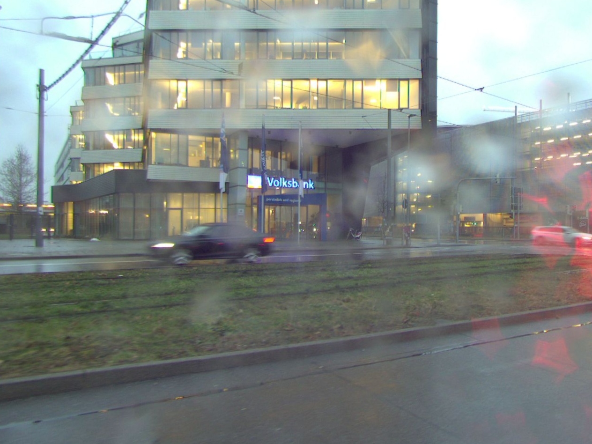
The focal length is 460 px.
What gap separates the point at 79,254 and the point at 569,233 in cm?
3267

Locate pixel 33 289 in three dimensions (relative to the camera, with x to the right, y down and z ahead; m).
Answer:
(-5.18, 1.29, 9.32)

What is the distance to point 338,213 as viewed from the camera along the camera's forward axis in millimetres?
43400

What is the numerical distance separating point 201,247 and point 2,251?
760 centimetres

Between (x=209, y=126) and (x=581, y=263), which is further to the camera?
(x=209, y=126)

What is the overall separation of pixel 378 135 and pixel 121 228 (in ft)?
74.6

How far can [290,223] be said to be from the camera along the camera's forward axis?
40.6m

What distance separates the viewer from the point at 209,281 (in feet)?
34.7

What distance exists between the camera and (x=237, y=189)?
36.2m

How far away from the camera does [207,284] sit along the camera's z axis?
1021 centimetres

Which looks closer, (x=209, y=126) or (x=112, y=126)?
(x=209, y=126)

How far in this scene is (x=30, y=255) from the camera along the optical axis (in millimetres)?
17010

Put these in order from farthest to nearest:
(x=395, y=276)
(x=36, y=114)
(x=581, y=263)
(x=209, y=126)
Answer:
(x=209, y=126) → (x=36, y=114) → (x=581, y=263) → (x=395, y=276)

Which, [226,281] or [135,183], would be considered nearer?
[226,281]

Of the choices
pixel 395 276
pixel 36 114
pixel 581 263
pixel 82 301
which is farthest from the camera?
pixel 36 114

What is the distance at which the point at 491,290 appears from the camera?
9.09 m

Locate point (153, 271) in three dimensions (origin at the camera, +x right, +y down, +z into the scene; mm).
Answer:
(-3932, 1321, 12959)

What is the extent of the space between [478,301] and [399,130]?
30.4 meters

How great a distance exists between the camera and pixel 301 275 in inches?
462

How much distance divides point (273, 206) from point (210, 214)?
785 cm

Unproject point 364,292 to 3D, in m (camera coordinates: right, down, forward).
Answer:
(1.30, 1.28, 8.66)

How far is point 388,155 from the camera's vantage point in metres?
31.2

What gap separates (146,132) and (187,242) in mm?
25103
